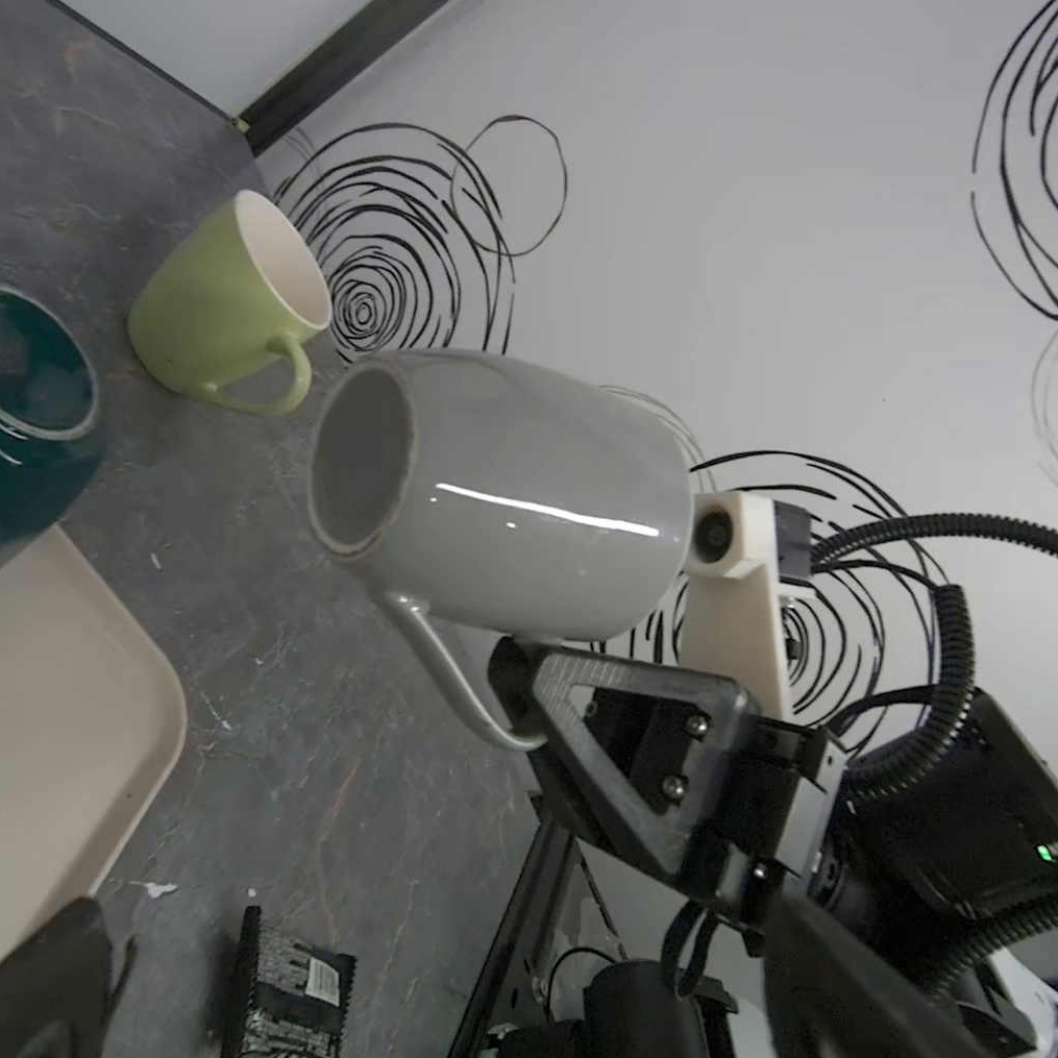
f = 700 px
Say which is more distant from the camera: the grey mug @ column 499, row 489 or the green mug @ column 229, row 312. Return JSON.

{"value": "green mug"}

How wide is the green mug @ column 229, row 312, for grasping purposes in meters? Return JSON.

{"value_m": 0.095}

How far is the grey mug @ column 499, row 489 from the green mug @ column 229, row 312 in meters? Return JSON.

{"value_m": 0.268}

